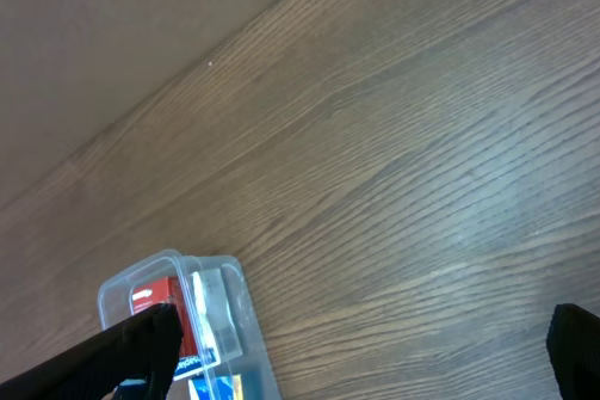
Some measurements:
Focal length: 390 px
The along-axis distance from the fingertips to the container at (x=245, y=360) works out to 22.6 centimeters.
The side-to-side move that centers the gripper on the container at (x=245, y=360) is 12.4 centimeters to the left.
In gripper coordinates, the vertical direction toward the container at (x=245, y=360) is down.
